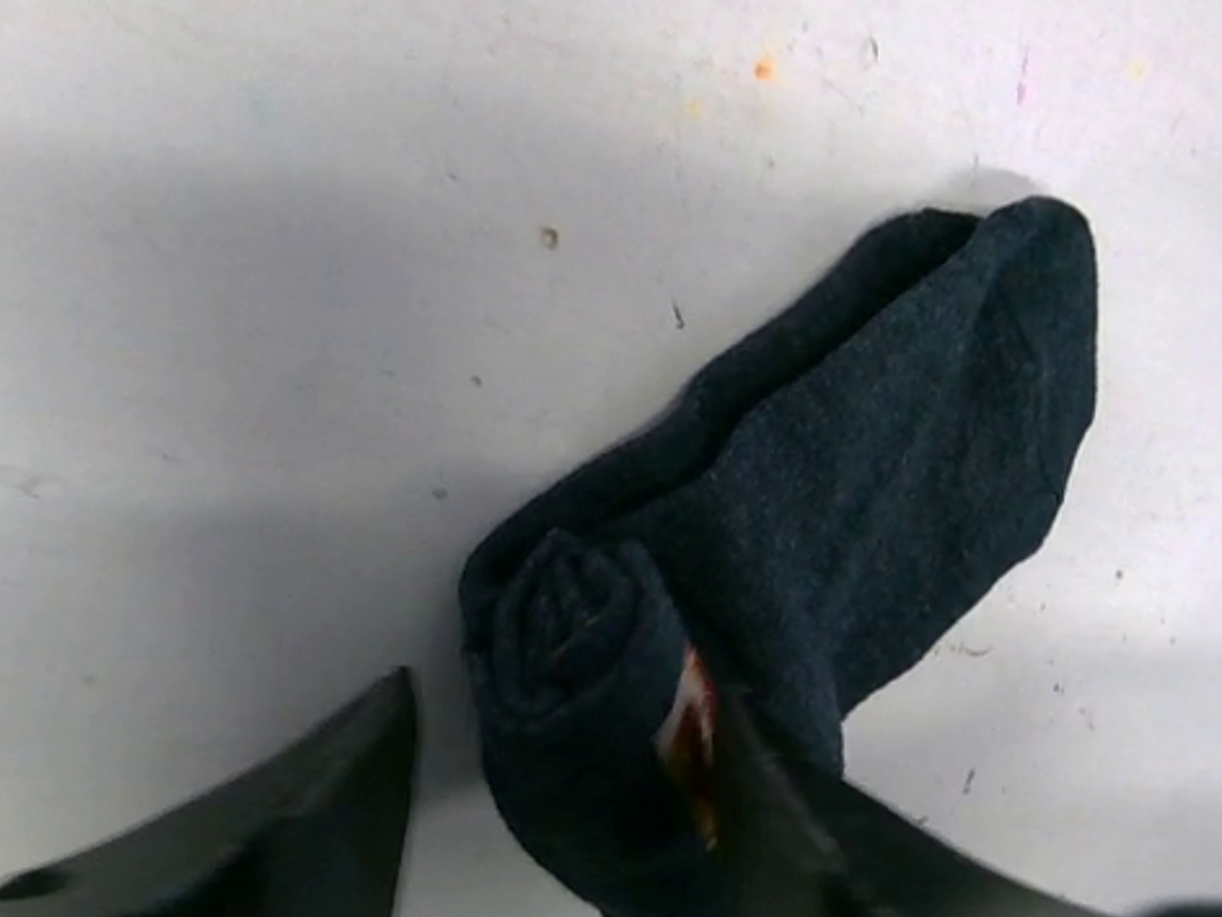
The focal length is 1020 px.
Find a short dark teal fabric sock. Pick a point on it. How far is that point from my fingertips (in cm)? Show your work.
Where the fingertips would meet: pixel (564, 705), depth ≈ 14.9 cm
Short dark teal fabric sock: pixel (842, 485), depth ≈ 17.5 cm
Ahead = object depth - fingertip depth = 17.5 - 14.9 = 2.6 cm
Right of the fingertips ≈ 4.7 cm
Down from the fingertips ≈ -3.5 cm
Straight-line distance = sqrt(ahead^2 + right^2 + down^2) = sqrt(2.6^2 + 4.7^2 + (-3.5)^2) = 6.4 cm
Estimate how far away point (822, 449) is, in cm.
17.0
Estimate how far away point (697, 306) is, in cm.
16.2
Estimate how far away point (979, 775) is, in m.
0.248
